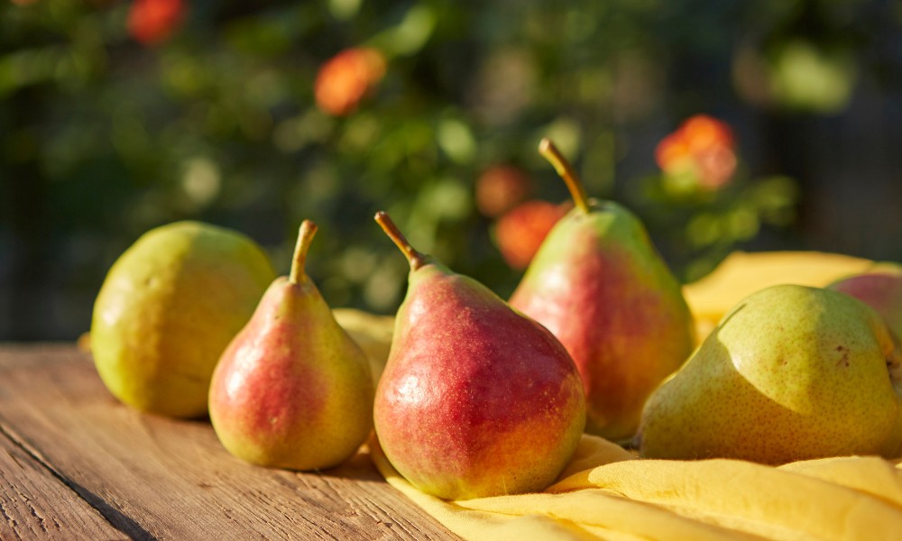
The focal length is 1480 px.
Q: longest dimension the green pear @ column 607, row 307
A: 0.109 m
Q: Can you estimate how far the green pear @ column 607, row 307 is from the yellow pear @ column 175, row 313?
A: 0.162 m
